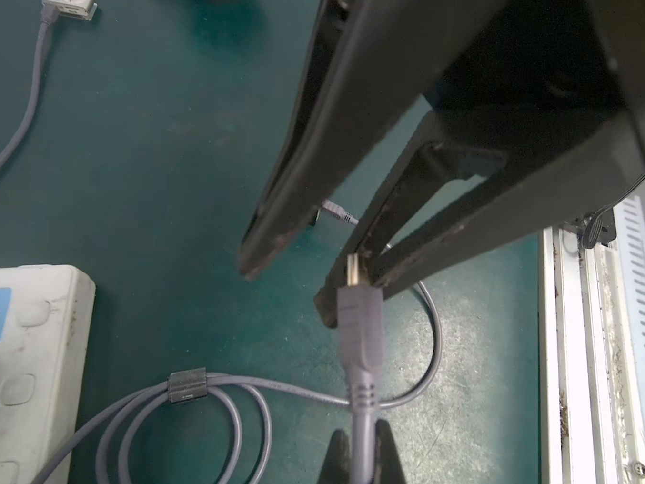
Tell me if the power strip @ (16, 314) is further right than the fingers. no
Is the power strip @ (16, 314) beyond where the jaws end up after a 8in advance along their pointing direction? no
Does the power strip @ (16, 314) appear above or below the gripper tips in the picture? above
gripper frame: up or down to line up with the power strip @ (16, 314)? down
